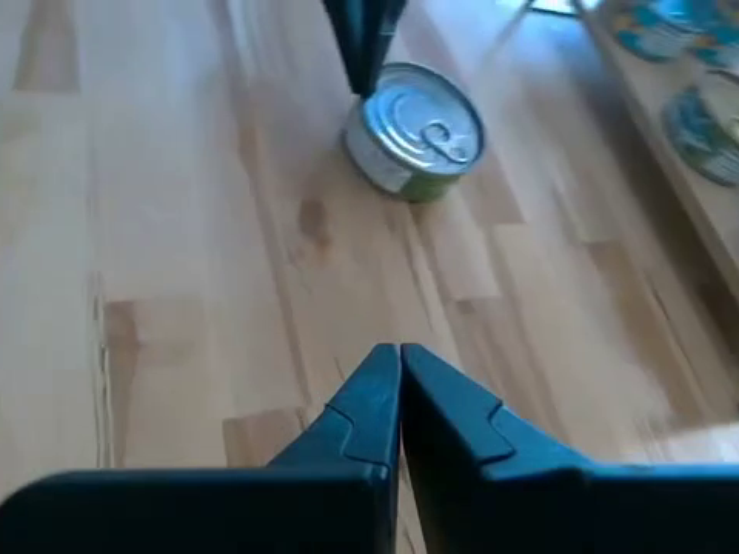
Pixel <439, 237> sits 315 millimetres from the camera.
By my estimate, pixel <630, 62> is 408 millimetres from the camera.
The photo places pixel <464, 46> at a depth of 414 millimetres.
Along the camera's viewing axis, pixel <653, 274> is 373 millimetres out.
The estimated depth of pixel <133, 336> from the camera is 225 millimetres.
